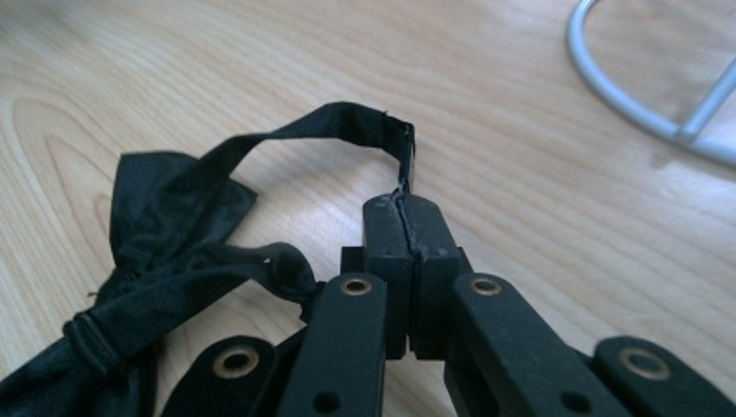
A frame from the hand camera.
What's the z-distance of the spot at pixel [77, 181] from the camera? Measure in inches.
5.8 in.
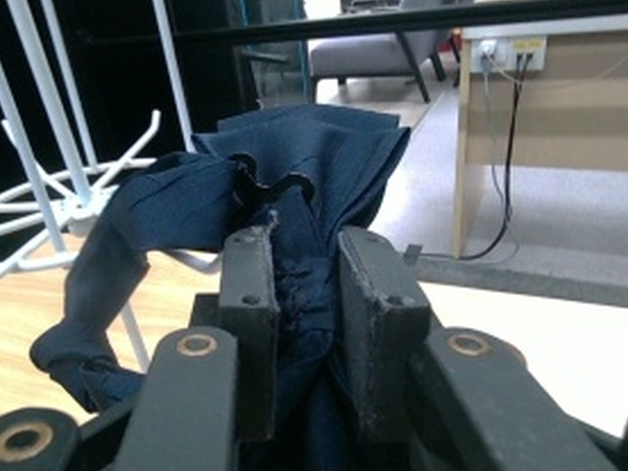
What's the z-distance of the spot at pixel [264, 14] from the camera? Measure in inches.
68.1 in.
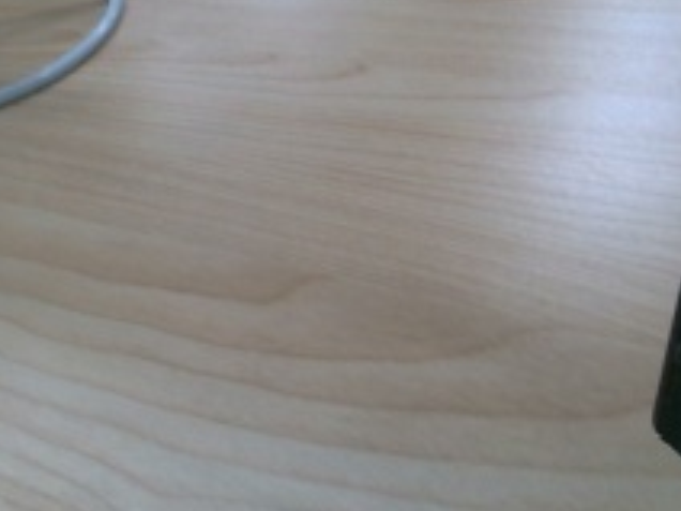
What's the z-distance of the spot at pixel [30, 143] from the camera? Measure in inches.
8.8 in.
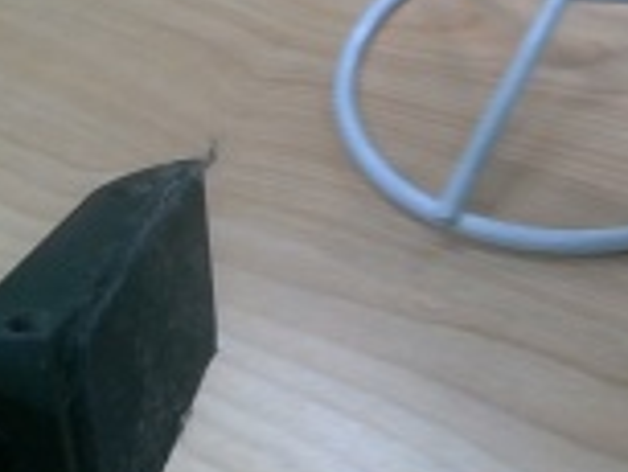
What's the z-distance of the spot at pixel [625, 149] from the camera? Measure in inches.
8.4 in.
